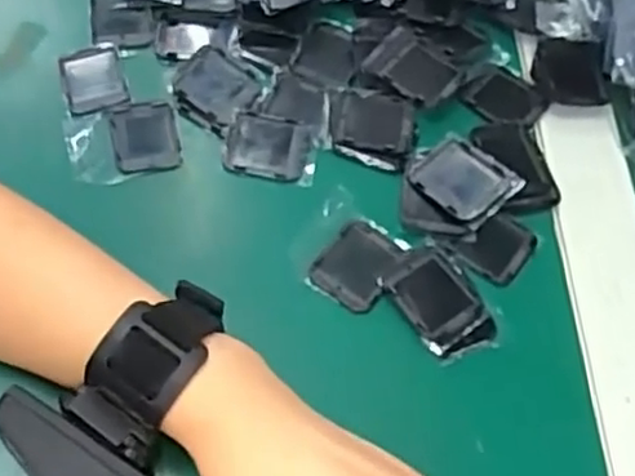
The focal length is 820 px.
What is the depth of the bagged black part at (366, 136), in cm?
40.3
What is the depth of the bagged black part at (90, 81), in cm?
42.1
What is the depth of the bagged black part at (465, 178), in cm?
38.4
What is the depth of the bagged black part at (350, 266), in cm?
37.5
